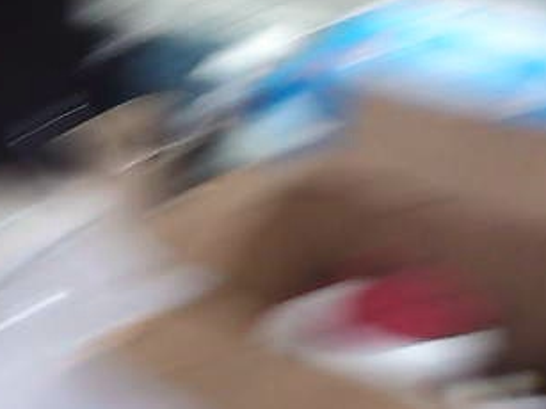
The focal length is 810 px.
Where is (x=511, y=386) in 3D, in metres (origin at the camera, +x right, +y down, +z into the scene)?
(0.120, 0.092, 0.409)

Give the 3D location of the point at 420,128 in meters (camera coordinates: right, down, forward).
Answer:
(0.076, -0.039, 0.422)

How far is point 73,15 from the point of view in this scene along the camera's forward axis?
1.797 ft

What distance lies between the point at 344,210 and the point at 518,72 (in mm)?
124

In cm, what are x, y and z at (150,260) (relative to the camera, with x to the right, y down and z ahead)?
(-6.2, 2.8, 40.3)

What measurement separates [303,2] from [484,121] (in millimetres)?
295

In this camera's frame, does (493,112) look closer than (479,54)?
Yes

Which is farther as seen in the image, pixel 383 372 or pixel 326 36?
pixel 326 36

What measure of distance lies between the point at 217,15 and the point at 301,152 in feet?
1.063

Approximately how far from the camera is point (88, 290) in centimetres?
58.3

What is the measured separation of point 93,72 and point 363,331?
1.055ft

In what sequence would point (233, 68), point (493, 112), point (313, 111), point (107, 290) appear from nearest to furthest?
point (493, 112)
point (313, 111)
point (107, 290)
point (233, 68)

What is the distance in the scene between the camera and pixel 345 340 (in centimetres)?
36.5

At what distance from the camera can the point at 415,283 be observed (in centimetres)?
42.6

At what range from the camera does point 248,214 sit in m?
0.422

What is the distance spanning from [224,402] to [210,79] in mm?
380

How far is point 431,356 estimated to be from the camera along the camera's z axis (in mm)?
361

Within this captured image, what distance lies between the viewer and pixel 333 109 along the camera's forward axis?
0.444m

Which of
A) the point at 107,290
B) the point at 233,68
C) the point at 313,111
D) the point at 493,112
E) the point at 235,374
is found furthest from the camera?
the point at 233,68

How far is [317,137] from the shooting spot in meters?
0.439

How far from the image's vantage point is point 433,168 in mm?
410

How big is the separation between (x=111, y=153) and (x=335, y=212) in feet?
0.746

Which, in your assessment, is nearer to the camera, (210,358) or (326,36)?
(210,358)
